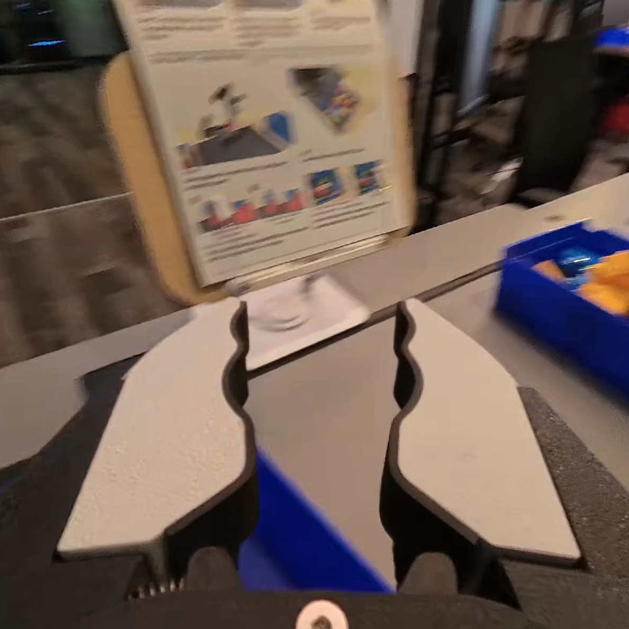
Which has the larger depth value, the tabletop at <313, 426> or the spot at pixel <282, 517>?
The tabletop at <313, 426>.
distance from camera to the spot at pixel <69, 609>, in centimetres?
5.4 cm.
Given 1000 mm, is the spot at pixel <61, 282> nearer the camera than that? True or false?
False.
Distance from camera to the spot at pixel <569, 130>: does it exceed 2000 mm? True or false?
False.
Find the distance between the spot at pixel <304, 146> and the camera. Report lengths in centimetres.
47.3 cm.
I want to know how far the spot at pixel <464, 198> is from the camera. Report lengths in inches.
109.2 in.
